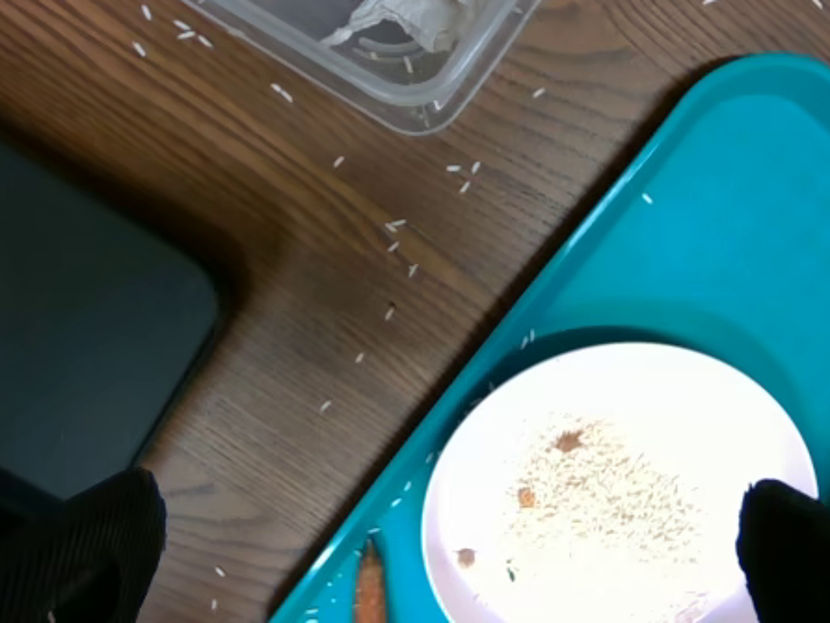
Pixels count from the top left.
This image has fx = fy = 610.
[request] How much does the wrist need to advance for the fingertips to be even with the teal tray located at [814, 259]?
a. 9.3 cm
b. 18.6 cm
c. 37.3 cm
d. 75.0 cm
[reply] b. 18.6 cm
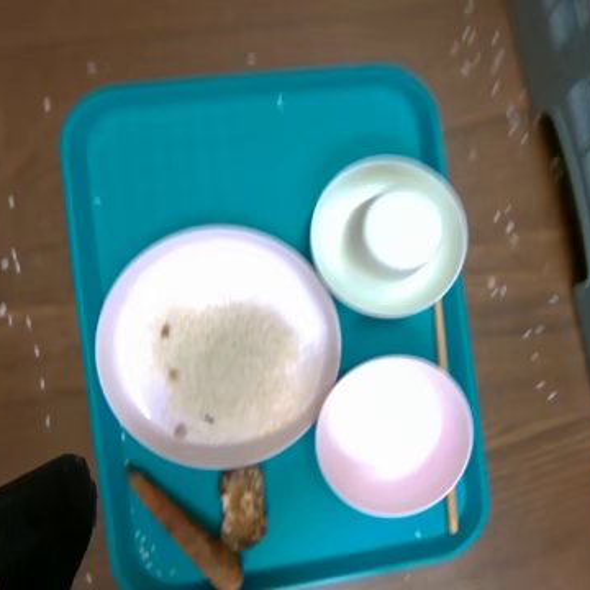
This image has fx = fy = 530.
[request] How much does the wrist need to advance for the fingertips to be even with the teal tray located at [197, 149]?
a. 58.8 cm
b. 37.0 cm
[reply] b. 37.0 cm
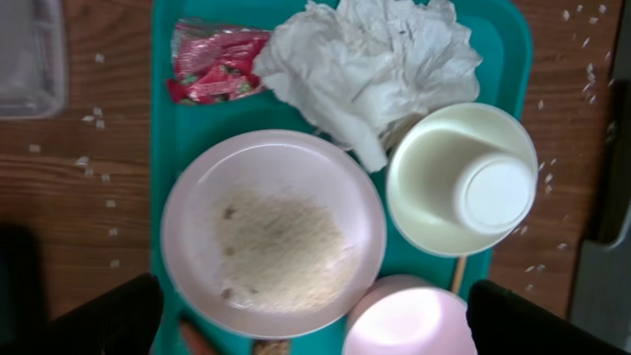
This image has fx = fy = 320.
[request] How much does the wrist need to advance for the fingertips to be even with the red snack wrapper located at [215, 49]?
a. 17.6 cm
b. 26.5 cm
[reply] a. 17.6 cm
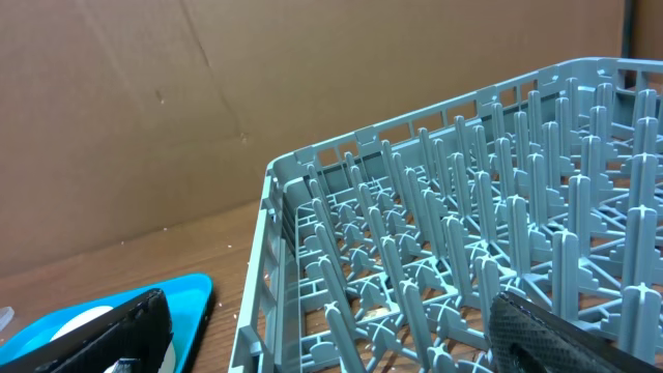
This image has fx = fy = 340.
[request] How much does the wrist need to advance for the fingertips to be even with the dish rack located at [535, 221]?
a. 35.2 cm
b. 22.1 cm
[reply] b. 22.1 cm
